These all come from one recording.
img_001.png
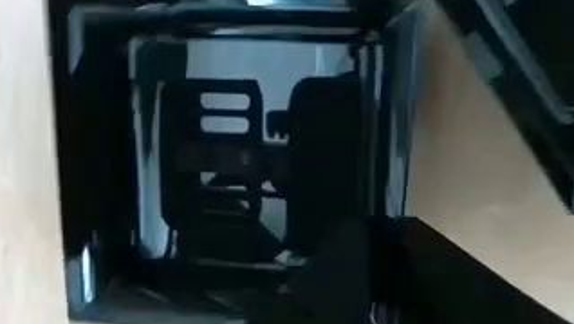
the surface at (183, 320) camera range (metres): 0.114
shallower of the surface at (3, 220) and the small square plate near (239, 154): small square plate near (239, 154)
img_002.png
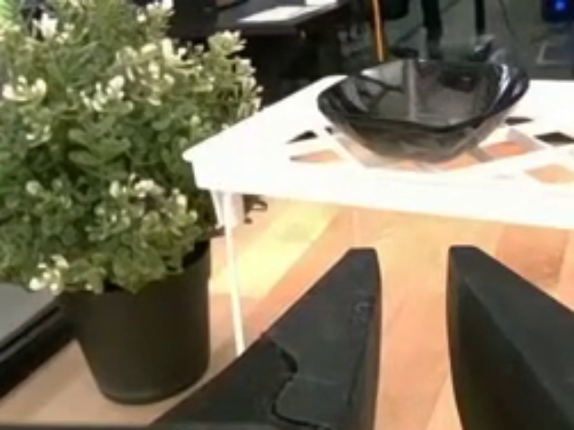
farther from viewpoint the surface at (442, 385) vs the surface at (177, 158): surface at (442, 385)
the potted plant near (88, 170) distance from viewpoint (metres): 0.319
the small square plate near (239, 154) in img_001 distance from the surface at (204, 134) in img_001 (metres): 0.007
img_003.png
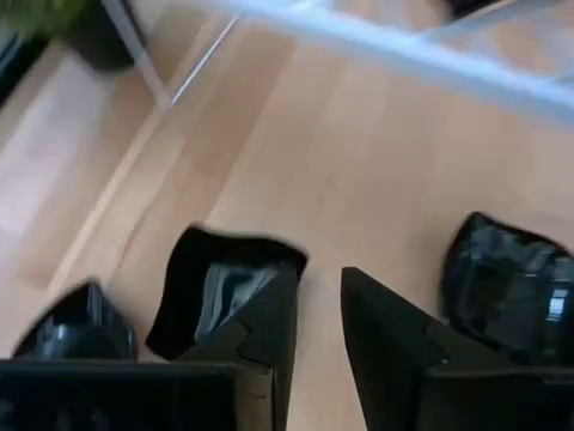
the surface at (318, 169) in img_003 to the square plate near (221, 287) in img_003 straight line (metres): 0.117
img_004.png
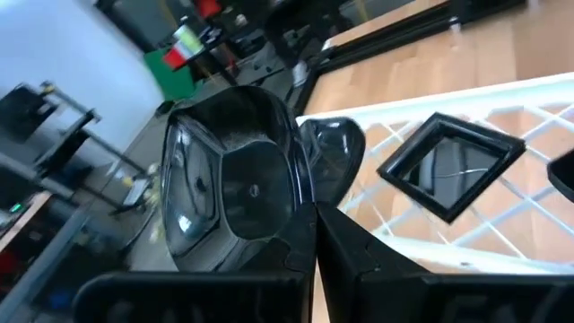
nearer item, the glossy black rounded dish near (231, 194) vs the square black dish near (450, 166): glossy black rounded dish
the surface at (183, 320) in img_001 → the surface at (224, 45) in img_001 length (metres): 0.053
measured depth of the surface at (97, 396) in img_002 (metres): 0.434
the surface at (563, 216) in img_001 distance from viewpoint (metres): 0.107
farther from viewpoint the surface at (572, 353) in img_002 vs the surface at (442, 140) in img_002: surface at (442, 140) in img_002
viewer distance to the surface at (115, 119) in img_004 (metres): 4.461
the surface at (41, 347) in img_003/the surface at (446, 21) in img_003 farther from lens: surface at (446, 21) in img_003
